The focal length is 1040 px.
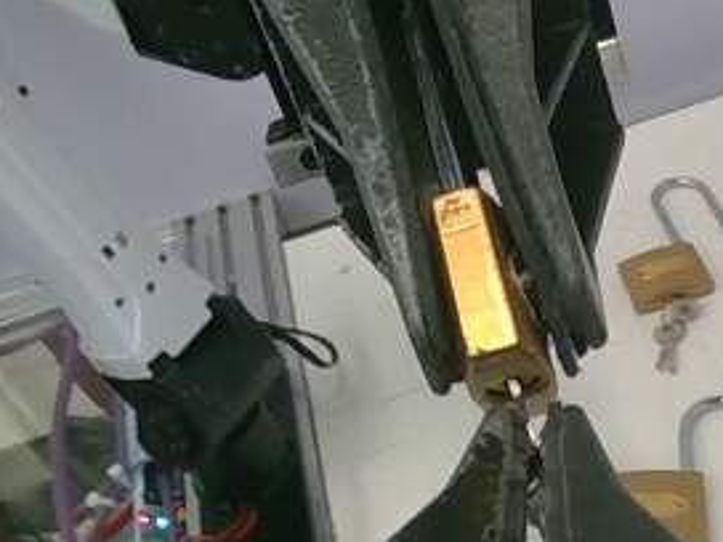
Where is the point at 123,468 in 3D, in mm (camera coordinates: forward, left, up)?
(739, 158, -135)

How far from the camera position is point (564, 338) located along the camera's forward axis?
0.480 feet

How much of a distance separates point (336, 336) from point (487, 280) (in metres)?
0.64

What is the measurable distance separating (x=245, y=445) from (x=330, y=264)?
222 millimetres

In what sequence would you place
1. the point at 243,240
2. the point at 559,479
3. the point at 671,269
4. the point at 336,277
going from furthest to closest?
the point at 243,240, the point at 336,277, the point at 671,269, the point at 559,479

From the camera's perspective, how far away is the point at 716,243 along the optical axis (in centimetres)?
72.2

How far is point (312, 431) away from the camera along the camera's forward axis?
71.1cm

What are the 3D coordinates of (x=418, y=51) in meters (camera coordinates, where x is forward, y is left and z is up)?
(0.186, -0.011, 0.039)

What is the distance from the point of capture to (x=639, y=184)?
0.79 metres

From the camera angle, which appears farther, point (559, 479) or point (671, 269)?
point (671, 269)

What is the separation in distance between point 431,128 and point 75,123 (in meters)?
0.74

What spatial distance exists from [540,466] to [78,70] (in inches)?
30.96

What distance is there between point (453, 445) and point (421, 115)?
20.10 inches

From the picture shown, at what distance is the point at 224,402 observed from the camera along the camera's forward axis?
1.979 feet

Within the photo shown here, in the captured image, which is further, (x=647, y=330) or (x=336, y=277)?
(x=336, y=277)

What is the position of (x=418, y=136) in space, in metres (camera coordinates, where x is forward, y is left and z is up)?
(0.171, -0.010, 0.022)

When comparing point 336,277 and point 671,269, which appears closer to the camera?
point 671,269

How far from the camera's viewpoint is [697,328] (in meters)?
0.67

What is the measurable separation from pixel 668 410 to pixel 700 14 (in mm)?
421

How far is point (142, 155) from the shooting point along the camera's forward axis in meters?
0.90

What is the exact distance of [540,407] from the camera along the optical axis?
0.14 metres

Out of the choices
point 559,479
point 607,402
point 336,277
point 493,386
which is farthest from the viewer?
point 336,277

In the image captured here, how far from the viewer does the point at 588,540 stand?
0.296 ft
